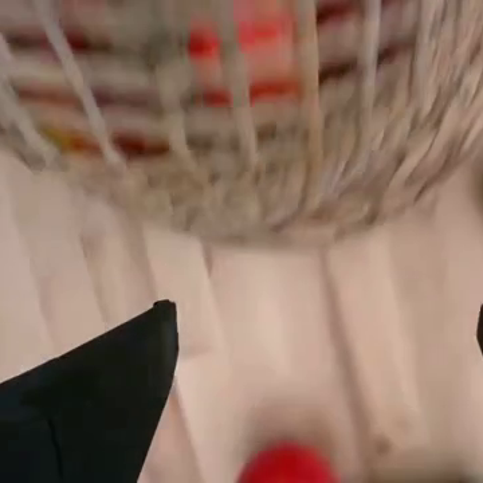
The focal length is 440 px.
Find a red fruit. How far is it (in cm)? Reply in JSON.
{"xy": [287, 463], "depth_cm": 32.1}
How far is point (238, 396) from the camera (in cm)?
34.3
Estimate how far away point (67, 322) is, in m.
0.34
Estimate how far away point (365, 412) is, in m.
0.34
